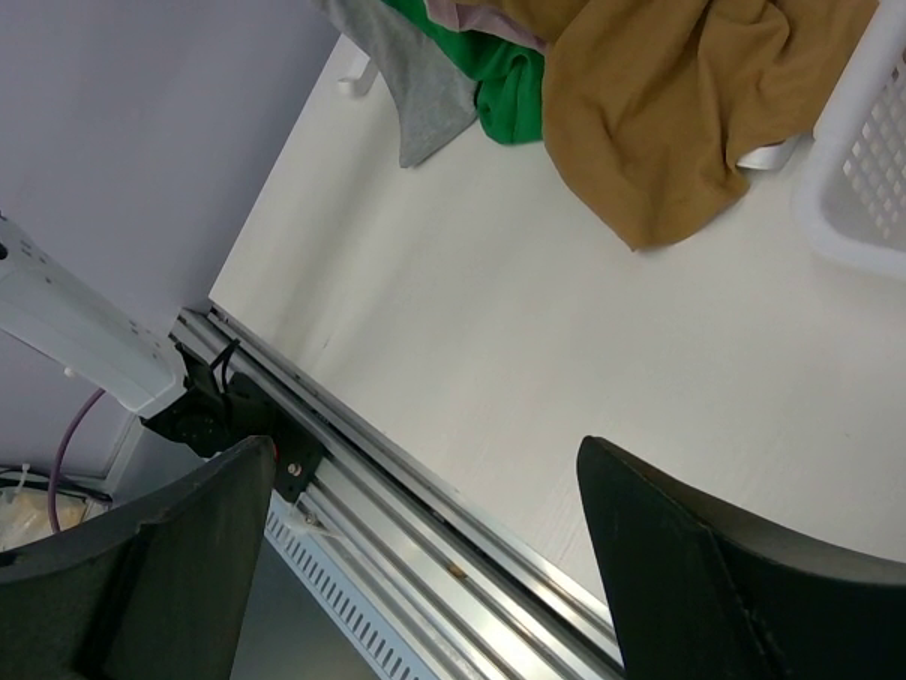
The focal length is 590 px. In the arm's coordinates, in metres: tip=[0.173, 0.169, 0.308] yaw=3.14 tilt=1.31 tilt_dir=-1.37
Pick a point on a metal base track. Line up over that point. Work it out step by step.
Metal base track: at (507, 638)
Where the gripper would land: (711, 530)
Gap right in the picture ≈ -0.153 m
Gap up in the picture ≈ -0.067 m
Picture right, in the arm's axes = (cos(yaw), sin(yaw)) = (cos(3.14), sin(3.14)) = (-1.000, 0.002)
Picture up, in the arm's axes = (-sin(yaw), cos(yaw)) = (-0.002, -1.000)
Move = gap right * picture right + gap up * picture up = -0.153 * (-1.000, 0.002) + (-0.067) * (-0.002, -1.000) = (0.153, 0.067) m
Target = tip + move = (0.173, 0.169) + (0.153, 0.067) = (0.326, 0.236) m
Distance to move = sqrt(0.153^2 + 0.067^2) = 0.167 m
Lined up already (within 0.02 m)? 0.167 >= 0.02, so no
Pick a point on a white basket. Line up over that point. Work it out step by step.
White basket: at (851, 194)
Where the gripper would land: (711, 530)
Gap right in the picture ≈ 0.114 m
Gap up in the picture ≈ 0.155 m
Picture right, in the arm's axes = (cos(yaw), sin(yaw)) = (cos(3.14), sin(3.14)) = (-1.000, 0.002)
Picture up, in the arm's axes = (-sin(yaw), cos(yaw)) = (-0.002, -1.000)
Move = gap right * picture right + gap up * picture up = 0.114 * (-1.000, 0.002) + 0.155 * (-0.002, -1.000) = (-0.114, -0.155) m
Target = tip + move = (0.173, 0.169) + (-0.114, -0.155) = (0.059, 0.014) m
Distance to move = sqrt((-0.114)^2 + (-0.155)^2) = 0.192 m
Lined up already (within 0.02 m)? 0.192 >= 0.02, so no
